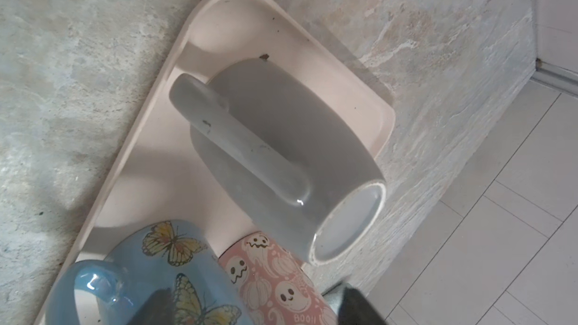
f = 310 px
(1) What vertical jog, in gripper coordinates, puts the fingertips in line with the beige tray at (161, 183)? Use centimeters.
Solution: down: 4.0
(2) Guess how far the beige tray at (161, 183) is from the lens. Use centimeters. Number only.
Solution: 21.1
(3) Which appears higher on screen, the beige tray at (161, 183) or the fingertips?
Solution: the beige tray at (161, 183)
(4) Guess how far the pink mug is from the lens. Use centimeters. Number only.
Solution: 24.4
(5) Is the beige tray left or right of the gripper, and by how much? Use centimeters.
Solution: left: 6.2
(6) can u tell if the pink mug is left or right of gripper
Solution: right
